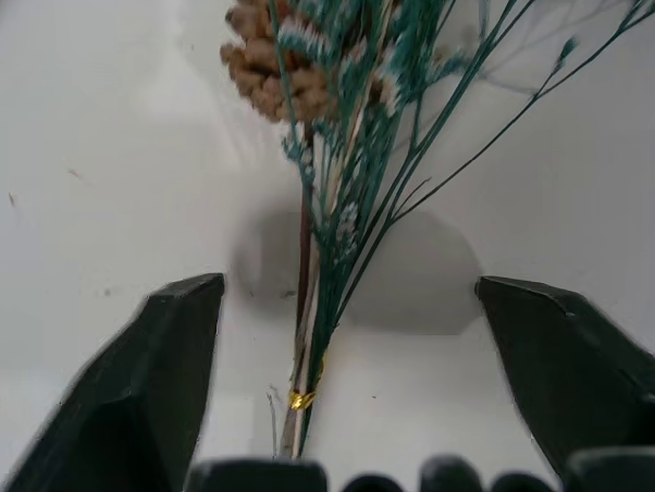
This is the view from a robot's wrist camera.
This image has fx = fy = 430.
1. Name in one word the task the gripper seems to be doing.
Grasping
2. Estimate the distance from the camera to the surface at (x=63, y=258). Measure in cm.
Approximately 12 cm
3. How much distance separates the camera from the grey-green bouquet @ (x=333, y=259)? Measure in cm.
Approximately 10 cm
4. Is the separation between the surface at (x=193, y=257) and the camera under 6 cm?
No
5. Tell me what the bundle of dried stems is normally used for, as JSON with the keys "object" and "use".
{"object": "bundle of dried stems", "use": "decoration"}
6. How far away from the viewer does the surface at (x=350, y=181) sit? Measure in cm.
Approximately 10 cm
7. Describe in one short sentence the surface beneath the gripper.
It is a smooth, shiny, whitish surface with a few specks of debris on it.
